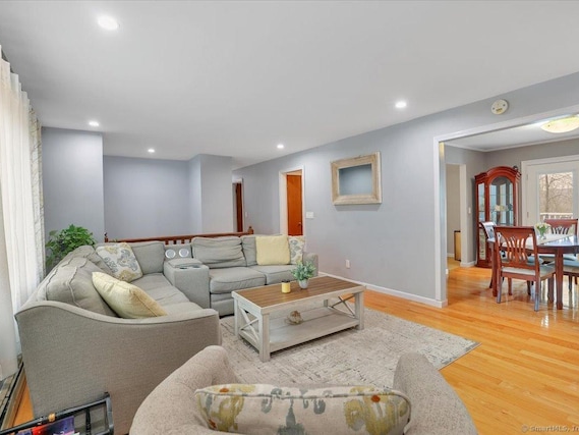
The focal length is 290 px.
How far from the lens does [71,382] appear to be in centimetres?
142

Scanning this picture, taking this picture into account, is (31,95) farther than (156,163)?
No

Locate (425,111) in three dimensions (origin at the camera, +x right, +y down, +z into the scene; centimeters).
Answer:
(166, -129, 358)

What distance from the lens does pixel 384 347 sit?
2617 millimetres

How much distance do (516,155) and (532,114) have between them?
3.78 meters

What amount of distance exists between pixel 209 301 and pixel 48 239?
229 cm

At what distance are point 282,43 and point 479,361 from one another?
288cm

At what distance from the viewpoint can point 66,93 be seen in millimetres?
2788

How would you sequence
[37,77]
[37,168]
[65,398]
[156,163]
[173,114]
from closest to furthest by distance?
1. [65,398]
2. [37,77]
3. [37,168]
4. [173,114]
5. [156,163]

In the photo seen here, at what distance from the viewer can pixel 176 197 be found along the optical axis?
6548mm

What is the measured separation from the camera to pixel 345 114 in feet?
12.0

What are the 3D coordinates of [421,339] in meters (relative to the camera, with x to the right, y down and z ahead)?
(1.24, 1.15, 2.77)

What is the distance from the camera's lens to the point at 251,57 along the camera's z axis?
7.30 feet

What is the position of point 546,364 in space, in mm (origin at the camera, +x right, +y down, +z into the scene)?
(2023, 1151, 2319)

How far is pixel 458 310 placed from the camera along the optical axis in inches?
141

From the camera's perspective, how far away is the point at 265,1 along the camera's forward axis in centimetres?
163

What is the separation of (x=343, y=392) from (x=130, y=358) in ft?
4.20

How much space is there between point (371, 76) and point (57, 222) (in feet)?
13.7

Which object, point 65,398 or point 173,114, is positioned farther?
point 173,114

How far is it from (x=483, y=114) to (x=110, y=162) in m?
6.36

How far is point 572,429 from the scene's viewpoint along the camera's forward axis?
166cm

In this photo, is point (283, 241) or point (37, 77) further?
point (283, 241)

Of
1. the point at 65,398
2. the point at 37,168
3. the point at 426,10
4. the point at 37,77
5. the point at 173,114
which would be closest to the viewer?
the point at 65,398
